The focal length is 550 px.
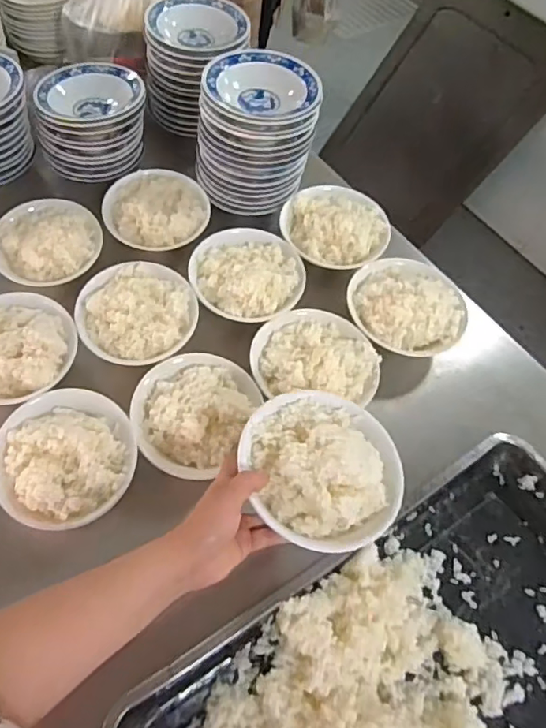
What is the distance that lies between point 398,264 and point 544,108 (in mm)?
1239

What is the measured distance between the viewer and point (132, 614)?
46.3 cm

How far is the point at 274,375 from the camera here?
755 millimetres

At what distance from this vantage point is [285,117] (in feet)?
2.564

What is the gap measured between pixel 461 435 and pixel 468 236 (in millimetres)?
1616

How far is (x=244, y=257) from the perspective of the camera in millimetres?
834

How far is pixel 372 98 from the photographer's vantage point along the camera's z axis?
202.3cm

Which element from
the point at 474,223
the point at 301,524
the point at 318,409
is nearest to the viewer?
the point at 301,524

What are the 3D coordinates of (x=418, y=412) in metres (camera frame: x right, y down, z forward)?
(0.201, 0.065, 0.841)

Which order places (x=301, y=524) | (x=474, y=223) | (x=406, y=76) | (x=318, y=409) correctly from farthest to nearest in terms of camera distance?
(x=474, y=223), (x=406, y=76), (x=318, y=409), (x=301, y=524)

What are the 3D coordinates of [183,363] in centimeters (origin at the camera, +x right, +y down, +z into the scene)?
(-12.6, -0.4, 73.2)

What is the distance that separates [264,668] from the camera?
0.615 m

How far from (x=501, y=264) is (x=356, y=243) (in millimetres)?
1518

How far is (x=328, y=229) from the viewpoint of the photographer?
0.876 meters

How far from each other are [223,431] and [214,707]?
0.948 ft

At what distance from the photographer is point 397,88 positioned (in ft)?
6.408

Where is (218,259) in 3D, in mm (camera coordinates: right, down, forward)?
(-89, -165, 827)

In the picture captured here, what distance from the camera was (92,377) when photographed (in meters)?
0.778

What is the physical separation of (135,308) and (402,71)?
1653 mm

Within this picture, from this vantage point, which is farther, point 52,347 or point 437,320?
point 437,320

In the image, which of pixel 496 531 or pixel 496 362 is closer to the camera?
pixel 496 531

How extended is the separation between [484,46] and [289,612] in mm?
1803

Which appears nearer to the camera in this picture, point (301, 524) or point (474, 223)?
point (301, 524)
